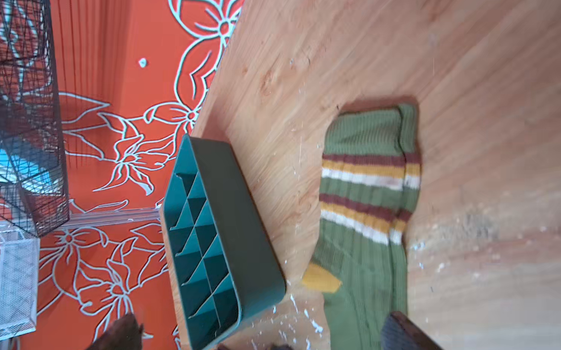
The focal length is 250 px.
the camera and the spot at pixel (175, 127) less than 100 cm apart? Answer in JSON.
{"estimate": true}
the camera and the spot at pixel (393, 49) less than 40 cm apart? Answer in JSON.
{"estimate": true}
the camera and the spot at pixel (213, 204) less than 22 cm apart? Answer in JSON.
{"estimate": false}
the camera and the spot at pixel (207, 243) less than 34 cm apart? Answer in JSON.
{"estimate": false}
